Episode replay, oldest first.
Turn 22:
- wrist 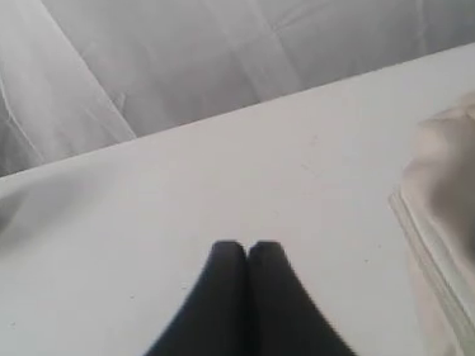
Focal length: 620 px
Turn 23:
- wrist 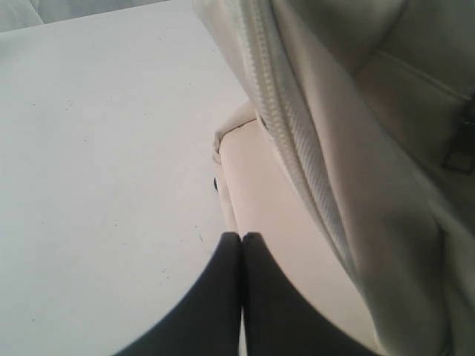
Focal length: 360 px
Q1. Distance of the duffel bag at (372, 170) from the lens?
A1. Approx. 4.3 inches

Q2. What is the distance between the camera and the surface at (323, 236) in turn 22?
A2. Approx. 20.7 inches

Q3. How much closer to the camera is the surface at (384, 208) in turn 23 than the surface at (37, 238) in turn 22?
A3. 24.0 inches

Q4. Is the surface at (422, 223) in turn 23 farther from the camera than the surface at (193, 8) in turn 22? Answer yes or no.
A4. No

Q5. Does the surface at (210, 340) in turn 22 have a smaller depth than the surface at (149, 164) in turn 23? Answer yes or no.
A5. Yes

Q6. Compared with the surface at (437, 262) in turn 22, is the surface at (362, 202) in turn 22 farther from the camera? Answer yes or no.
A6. Yes

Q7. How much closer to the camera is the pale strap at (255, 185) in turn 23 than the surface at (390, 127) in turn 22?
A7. 13.1 inches

